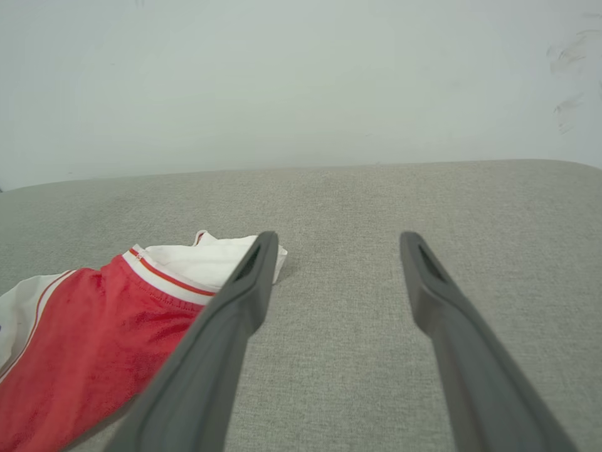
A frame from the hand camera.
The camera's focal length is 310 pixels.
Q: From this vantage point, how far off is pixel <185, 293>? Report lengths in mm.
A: 232 mm.
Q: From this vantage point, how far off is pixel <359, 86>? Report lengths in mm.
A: 550 mm.
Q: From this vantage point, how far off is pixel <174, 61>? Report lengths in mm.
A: 588 mm.
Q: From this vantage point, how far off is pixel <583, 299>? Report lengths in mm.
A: 220 mm.
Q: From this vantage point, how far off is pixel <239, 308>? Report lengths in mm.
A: 79 mm.
